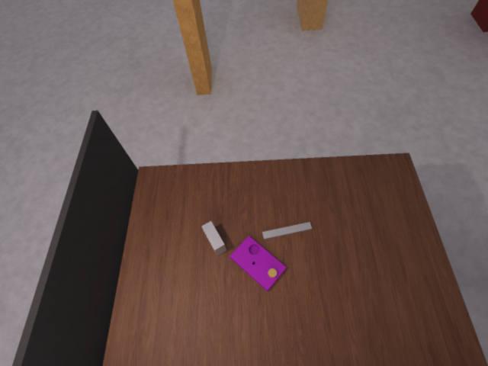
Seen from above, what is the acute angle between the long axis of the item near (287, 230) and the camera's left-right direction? 11 deg
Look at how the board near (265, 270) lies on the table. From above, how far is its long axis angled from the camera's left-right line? 42 deg
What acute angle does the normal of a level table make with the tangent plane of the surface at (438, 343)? 90 deg
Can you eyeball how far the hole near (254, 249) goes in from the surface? 0.6in
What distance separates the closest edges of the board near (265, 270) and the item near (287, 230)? 1.1in
